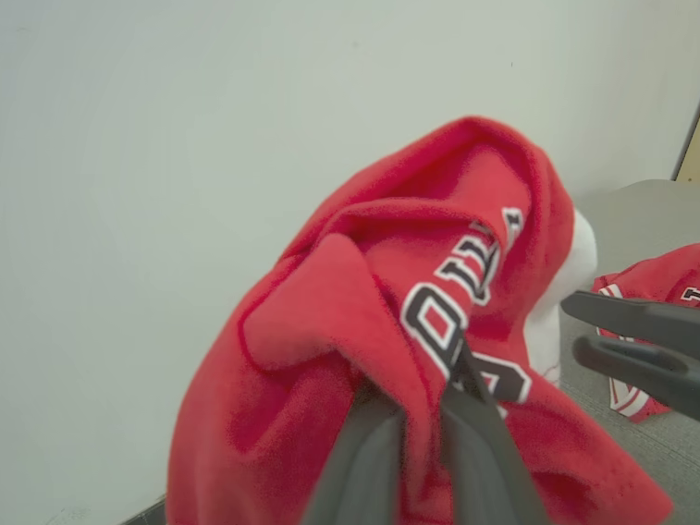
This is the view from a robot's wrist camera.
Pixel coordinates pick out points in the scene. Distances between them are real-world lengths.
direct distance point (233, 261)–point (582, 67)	28.5 in
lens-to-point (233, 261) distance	21.0 in
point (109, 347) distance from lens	19.2 in
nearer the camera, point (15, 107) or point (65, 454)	Point (15, 107)
